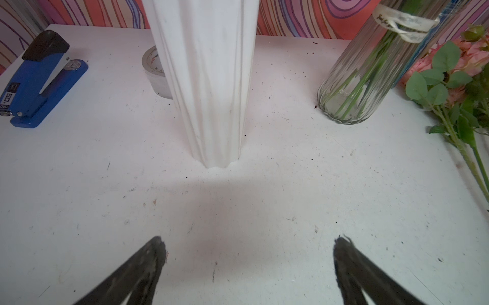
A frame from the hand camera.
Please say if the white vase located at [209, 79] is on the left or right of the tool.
It's left for the white vase located at [209, 79].
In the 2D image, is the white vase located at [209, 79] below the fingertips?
No.
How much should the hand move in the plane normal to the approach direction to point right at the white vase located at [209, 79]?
It's 2.7 centimeters left and 7.5 centimeters up in the gripper's frame.
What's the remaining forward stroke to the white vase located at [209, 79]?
Around 7.3 centimeters forward.
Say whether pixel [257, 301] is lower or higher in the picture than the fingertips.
Pixel [257, 301] is lower in the picture.
